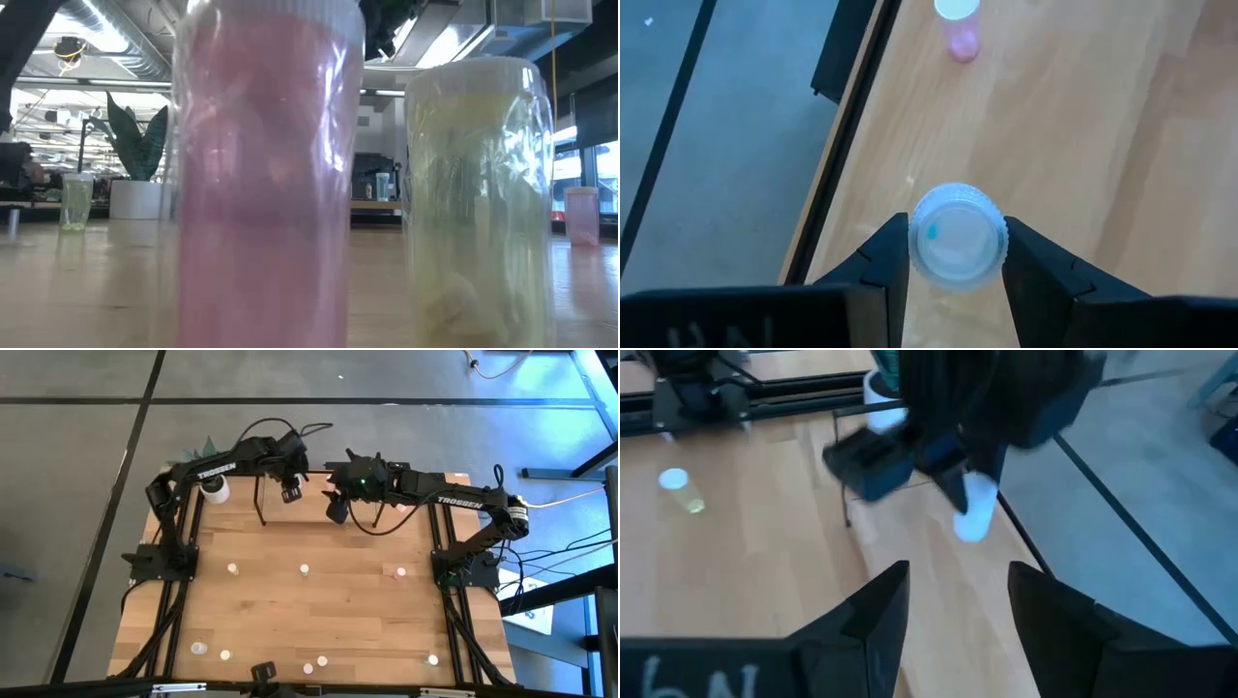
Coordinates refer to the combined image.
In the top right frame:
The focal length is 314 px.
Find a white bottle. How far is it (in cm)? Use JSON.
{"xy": [957, 237], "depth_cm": 9.6}
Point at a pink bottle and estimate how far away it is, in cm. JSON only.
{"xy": [957, 28], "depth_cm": 19.8}
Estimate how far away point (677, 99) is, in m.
1.415
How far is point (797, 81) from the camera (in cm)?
129.7
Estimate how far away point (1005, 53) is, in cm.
23.2
